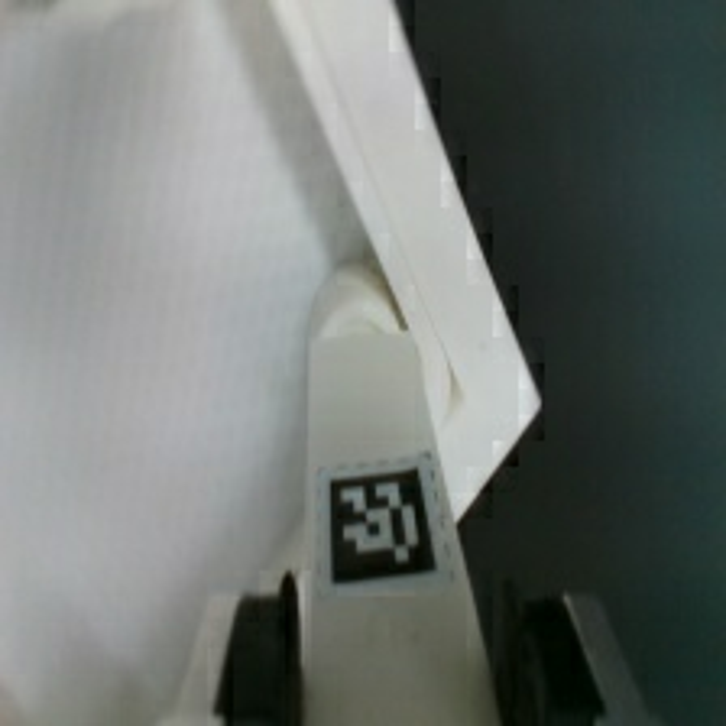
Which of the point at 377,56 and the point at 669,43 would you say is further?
the point at 669,43

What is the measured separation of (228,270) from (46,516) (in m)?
0.086

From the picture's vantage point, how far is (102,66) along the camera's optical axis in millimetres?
167

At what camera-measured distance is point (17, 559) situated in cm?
19.1

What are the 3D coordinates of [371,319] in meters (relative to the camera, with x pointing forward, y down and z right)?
(0.171, -0.007, 0.001)

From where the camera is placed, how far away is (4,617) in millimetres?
195

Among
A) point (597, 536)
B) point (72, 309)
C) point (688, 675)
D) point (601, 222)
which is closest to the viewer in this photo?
point (72, 309)

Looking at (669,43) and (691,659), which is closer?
(669,43)

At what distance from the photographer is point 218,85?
0.565 feet

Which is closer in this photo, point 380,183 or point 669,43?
point 380,183

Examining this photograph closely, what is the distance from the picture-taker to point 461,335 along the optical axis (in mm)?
173

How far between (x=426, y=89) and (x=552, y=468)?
105 millimetres

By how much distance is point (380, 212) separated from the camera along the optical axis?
162 millimetres

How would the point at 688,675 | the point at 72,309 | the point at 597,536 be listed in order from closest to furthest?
the point at 72,309 → the point at 597,536 → the point at 688,675

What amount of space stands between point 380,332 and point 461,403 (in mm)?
33

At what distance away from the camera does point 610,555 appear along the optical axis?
0.231 m

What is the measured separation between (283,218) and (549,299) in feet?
0.348

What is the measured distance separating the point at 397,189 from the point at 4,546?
0.162 meters

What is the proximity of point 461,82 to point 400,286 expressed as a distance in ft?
0.169

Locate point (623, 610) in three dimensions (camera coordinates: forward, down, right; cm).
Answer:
(23.8, 6.6, 11.8)

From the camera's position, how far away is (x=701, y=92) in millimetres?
198

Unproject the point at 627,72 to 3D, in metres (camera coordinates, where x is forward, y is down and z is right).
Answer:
(0.192, -0.060, 0.097)

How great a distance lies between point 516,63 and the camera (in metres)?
0.186
